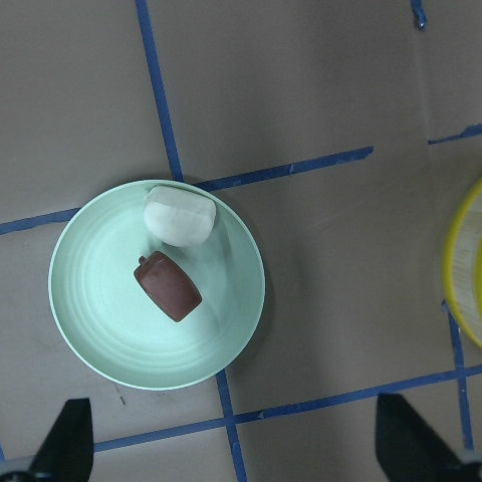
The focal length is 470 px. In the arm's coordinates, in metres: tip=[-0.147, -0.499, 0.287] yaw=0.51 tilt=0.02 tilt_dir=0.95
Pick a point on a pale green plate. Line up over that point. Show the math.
Pale green plate: at (109, 323)
Going straight down, the gripper lands at: (203, 271)
Gap right in the picture ≈ -0.092 m
Gap up in the picture ≈ -0.050 m
Picture right, in the arm's axes = (cos(yaw), sin(yaw)) = (cos(0.51), sin(0.51)) = (0.873, 0.488)
Picture up, in the arm's axes = (-sin(yaw), cos(yaw)) = (-0.488, 0.873)
Move = gap right * picture right + gap up * picture up = -0.092 * (0.873, 0.488) + (-0.050) * (-0.488, 0.873) = (-0.056, -0.089) m
Target = tip + move = (-0.147, -0.499) + (-0.056, -0.089) = (-0.203, -0.588) m
Length of the move = sqrt((-0.056)^2 + (-0.089)^2) = 0.105 m
Already lined up (within 0.02 m)? 0.105 >= 0.02, so no
